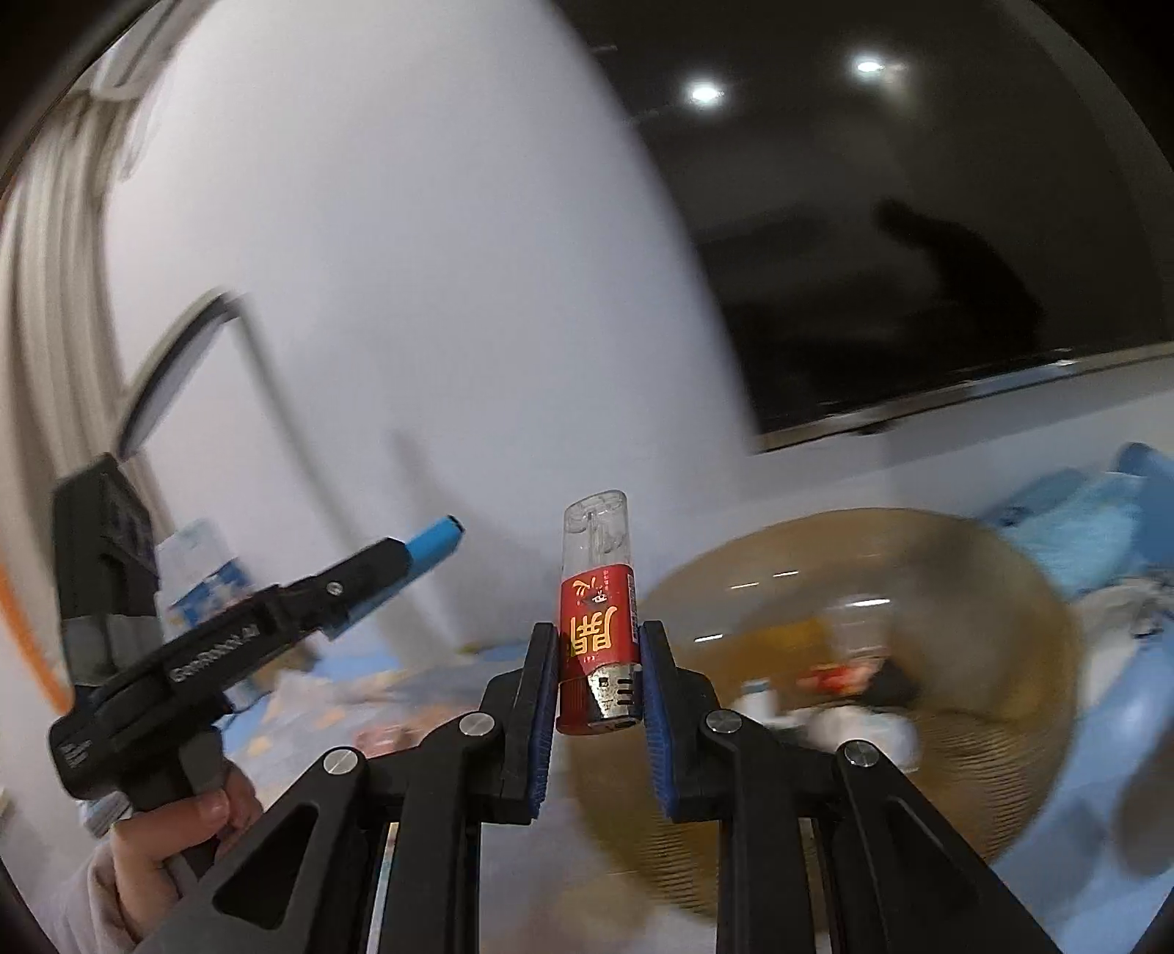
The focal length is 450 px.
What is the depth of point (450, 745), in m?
0.070
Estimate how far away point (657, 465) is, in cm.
31.6
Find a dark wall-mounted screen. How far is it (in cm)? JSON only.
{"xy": [918, 243], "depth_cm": 14.3}
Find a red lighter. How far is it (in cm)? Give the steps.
Position in the image: (596, 630)
Opposite edges: (558, 613), (637, 613)
Apparent span = 637 − 558 = 79 px
True span ≈ 2.2 cm
Depth = focal length × true span ÷ apparent span = 450 × 2.2 ÷ 79 = 12.5 cm
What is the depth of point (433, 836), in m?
0.049
